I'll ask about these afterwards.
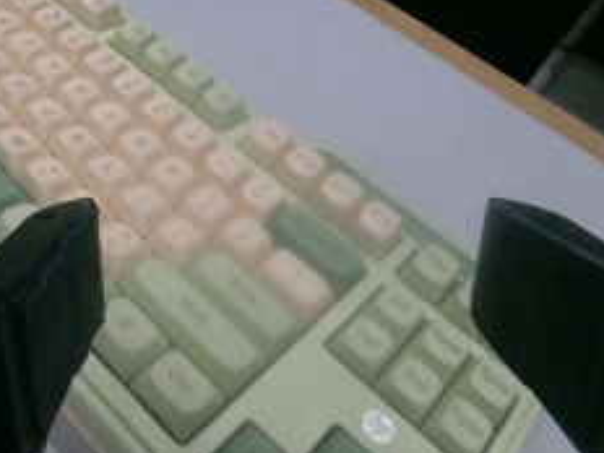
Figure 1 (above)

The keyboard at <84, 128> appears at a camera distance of 21.1 cm.
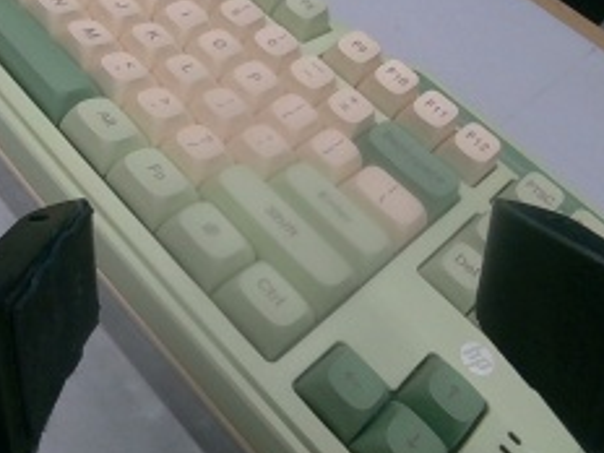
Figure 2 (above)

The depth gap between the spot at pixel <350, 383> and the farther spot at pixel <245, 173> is 2.8 cm.
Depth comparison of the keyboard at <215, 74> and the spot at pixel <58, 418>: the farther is the keyboard at <215, 74>.
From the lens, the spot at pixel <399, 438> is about 13.4 cm away.
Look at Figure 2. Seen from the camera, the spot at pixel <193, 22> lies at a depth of 20.1 cm.
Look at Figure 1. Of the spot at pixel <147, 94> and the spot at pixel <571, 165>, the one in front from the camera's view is the spot at pixel <147, 94>.
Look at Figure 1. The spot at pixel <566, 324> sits 8.4 cm from the camera.
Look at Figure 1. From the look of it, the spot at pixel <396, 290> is 20.3 cm from the camera.
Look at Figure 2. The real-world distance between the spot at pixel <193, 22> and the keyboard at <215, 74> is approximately 2.3 cm.
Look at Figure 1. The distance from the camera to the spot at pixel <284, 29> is 39.5 cm.
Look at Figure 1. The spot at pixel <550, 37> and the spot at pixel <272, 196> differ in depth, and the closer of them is the spot at pixel <272, 196>.
